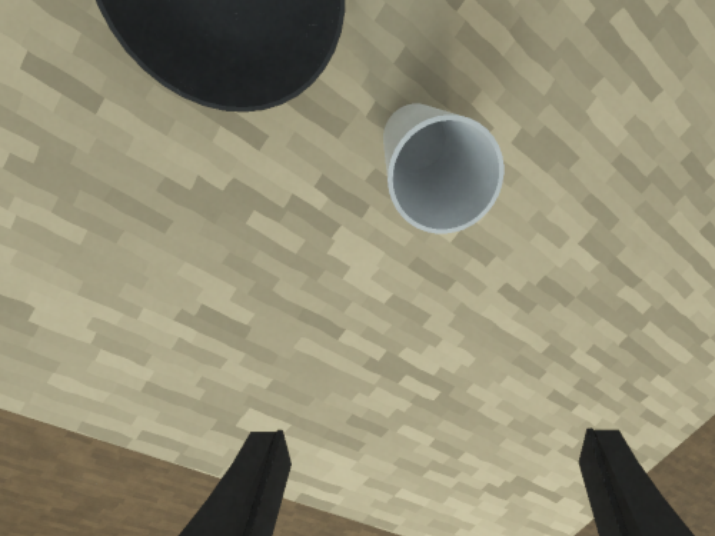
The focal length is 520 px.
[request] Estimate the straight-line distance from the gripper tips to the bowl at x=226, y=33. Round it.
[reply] 0.33 m
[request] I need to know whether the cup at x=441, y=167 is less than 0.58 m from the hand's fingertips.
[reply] yes
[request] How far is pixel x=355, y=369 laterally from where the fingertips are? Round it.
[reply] left: 0.08 m
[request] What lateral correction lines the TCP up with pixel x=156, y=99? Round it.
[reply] left: 0.19 m
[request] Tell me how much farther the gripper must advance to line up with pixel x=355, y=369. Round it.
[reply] 0.29 m
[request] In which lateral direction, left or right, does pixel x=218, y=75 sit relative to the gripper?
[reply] left
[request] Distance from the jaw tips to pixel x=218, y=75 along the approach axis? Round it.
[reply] 0.28 m
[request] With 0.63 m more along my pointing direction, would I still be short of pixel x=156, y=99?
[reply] no
